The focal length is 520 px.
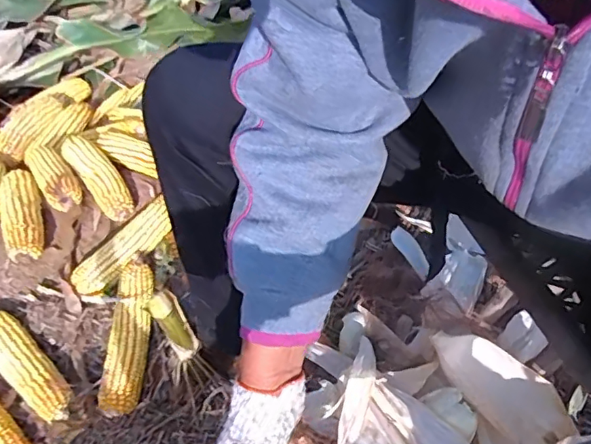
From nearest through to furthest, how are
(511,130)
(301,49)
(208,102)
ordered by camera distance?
(511,130), (301,49), (208,102)

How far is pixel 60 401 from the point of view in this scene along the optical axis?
717 millimetres

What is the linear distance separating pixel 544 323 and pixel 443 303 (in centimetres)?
22.8

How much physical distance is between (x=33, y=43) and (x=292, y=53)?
121.7 cm

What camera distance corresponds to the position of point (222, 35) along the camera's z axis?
1.196 metres

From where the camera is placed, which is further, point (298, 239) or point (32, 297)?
point (32, 297)

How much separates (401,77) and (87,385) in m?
0.654

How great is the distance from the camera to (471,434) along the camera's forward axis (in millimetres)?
561

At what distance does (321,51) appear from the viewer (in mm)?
301

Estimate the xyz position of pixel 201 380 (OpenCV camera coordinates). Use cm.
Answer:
(-12.9, 22.4, 74.4)

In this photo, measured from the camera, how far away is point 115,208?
0.842 m

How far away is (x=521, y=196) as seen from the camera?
275 mm

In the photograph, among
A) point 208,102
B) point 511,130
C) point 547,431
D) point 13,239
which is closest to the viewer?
point 511,130

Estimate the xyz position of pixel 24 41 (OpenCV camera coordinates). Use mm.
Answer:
(-599, -401, 1282)

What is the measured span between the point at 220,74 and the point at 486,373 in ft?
1.575

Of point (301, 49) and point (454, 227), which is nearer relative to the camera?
point (301, 49)

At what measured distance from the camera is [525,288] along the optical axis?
470mm

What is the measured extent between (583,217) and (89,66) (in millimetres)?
1323

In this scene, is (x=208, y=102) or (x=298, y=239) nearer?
(x=298, y=239)

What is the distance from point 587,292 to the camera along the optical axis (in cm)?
43.3

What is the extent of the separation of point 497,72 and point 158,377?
0.690m

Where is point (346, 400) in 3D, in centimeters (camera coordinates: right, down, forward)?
(6.2, 21.6, 61.8)

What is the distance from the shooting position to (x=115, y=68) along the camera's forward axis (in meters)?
1.351
